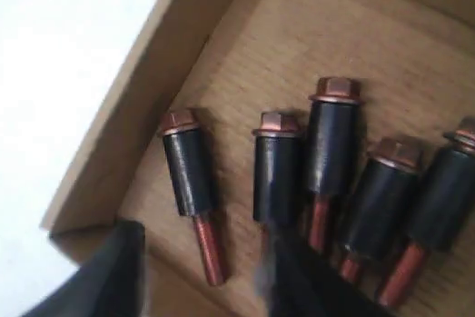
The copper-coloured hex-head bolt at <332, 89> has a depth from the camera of 17.9 centimetres.
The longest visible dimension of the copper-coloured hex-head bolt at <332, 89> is 1.7 centimetres.
